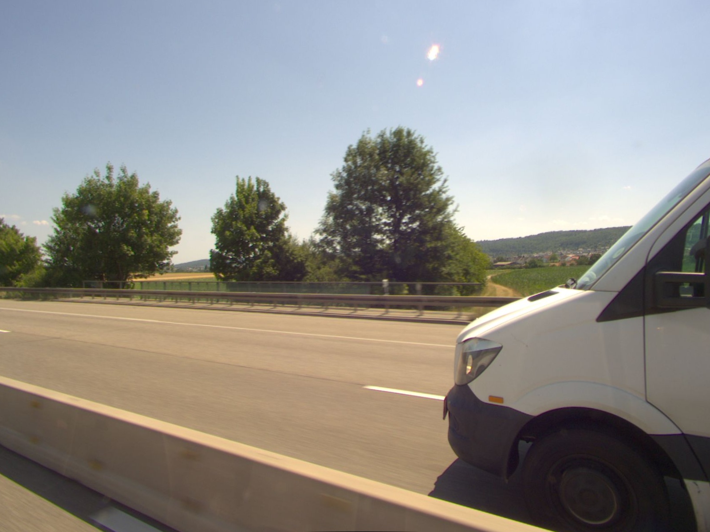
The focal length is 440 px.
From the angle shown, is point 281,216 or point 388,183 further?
point 281,216

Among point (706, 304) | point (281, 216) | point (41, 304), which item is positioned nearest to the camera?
point (706, 304)

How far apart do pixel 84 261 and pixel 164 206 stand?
7273 millimetres

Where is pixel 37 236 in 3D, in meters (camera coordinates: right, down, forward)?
(-29.42, -2.57, 40.72)

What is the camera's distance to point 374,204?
27312mm

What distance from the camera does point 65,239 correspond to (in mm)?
34887

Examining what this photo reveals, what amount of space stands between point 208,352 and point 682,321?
8.28 metres

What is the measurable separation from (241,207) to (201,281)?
11.8 metres

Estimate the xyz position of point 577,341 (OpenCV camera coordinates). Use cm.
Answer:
(136, 44, 264)

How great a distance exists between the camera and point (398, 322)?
557 inches

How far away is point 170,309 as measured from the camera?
19993 millimetres

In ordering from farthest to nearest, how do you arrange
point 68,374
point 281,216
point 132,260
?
1. point 281,216
2. point 132,260
3. point 68,374

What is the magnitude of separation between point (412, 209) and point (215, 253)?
15.8 metres

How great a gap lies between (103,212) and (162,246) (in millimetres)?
4642

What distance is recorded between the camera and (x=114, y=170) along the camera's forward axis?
1229 inches

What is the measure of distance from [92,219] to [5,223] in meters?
21.0

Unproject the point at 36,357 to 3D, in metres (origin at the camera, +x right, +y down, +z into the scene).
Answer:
(-6.00, 1.66, 8.26)

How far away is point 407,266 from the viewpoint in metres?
26.2

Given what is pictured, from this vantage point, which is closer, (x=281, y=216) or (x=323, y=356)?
(x=323, y=356)

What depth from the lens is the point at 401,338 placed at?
34.7ft

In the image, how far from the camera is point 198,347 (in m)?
9.46

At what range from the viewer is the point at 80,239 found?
34232 millimetres

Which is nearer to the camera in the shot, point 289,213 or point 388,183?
point 388,183
